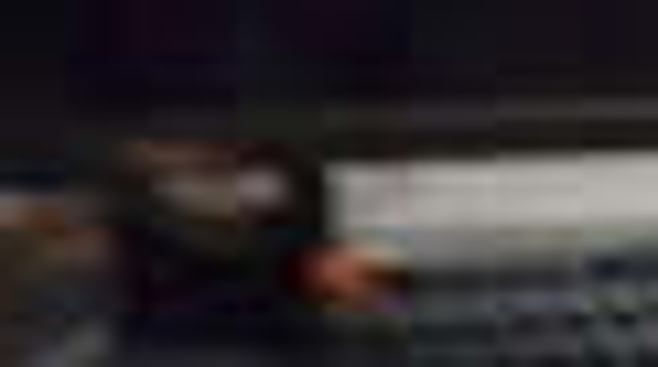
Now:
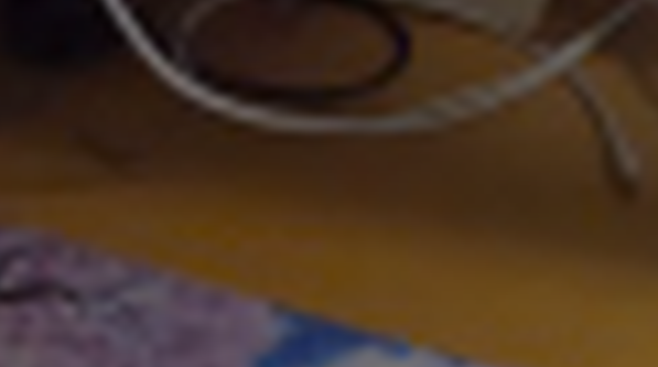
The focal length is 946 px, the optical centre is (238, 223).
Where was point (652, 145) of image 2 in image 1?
out of view
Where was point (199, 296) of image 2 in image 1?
out of view
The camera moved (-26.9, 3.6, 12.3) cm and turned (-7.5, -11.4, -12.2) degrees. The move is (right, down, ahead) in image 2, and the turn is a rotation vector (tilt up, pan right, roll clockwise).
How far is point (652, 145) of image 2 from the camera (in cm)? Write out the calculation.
Same point in image 1: out of view, so can't triangulate
Estimated depth ≈ 35.8 cm
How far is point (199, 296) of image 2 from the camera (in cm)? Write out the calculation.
Same point in image 1: out of view, so can't triangulate
Estimated depth ≈ 30.4 cm
